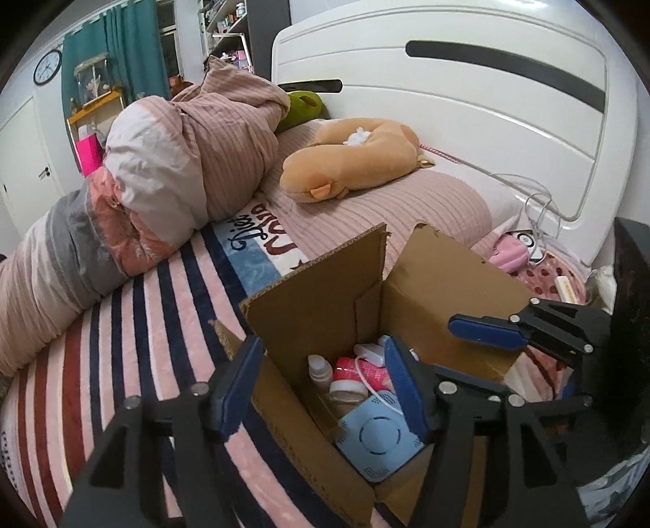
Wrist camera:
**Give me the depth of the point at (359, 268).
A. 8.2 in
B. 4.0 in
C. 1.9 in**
A

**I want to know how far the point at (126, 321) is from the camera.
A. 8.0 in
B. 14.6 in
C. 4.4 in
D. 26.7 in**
B

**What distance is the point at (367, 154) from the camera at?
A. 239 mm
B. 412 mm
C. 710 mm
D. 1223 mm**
B

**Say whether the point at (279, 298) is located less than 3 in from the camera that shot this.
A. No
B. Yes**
A

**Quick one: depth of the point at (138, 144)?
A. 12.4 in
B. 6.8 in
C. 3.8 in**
A

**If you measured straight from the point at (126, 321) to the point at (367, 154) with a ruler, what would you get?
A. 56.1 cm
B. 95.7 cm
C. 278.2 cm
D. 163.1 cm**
A

